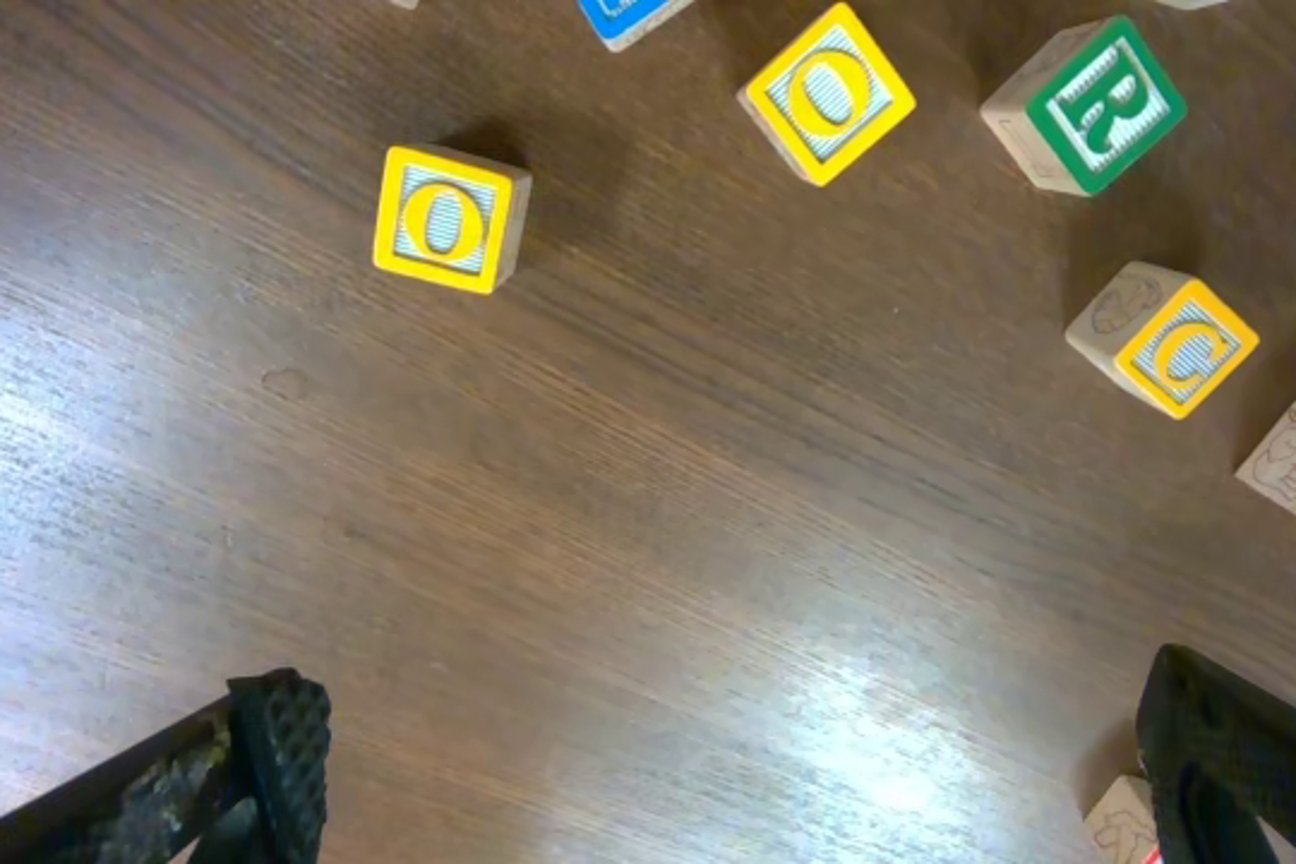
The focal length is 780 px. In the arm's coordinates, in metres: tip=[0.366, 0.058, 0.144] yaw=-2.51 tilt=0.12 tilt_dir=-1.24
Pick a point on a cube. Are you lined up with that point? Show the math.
Cube: at (454, 195)
Spot straight below the gripper: (689, 376)
Gap right in the picture ≈ -0.056 m
Gap up in the picture ≈ 0.055 m
Picture right, in the arm's axes = (cos(yaw), sin(yaw)) = (cos(-2.51), sin(-2.51)) = (-0.807, -0.590)
Picture up, in the arm's axes = (-sin(yaw), cos(yaw)) = (0.590, -0.807)
Move = gap right × picture right + gap up × picture up = -0.056 × (-0.807, -0.590) + 0.055 × (0.590, -0.807) = (0.078, -0.011) m
New position = tip + move = (0.366, 0.058) + (0.078, -0.011) = (0.444, 0.047) m
Length of the move = √(0.078² + (-0.011)²) = 0.079 m
Lined up (within 0.02 m)? 0.079 ≥ 0.02, so no
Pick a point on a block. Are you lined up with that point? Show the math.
Block: at (829, 97)
Spot straight below the gripper: (689, 376)
Gap right in the picture ≈ 0.033 m
Gap up in the picture ≈ 0.077 m
Picture right, in the arm's axes = (cos(yaw), sin(yaw)) = (cos(-2.51), sin(-2.51)) = (-0.807, -0.590)
Picture up, in the arm's axes = (-sin(yaw), cos(yaw)) = (0.590, -0.807)
Move = gap right × picture right + gap up × picture up = 0.033 × (-0.807, -0.590) + 0.077 × (0.590, -0.807) = (0.019, -0.082) m
New position = tip + move = (0.366, 0.058) + (0.019, -0.082) = (0.385, -0.024) m
Length of the move = √(0.019² + (-0.082)²) = 0.084 m
Lined up (within 0.02 m)? 0.084 ≥ 0.02, so no
